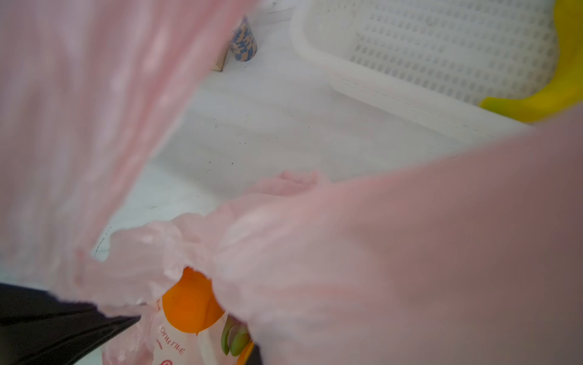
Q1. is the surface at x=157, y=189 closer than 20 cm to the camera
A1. No.

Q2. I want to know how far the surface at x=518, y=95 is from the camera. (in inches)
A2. 9.0 in.

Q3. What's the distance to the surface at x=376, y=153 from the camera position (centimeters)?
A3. 25.5 cm.

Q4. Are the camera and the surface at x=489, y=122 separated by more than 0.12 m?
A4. Yes.

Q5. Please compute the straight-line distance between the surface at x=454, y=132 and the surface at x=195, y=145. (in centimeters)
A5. 33.0 cm.

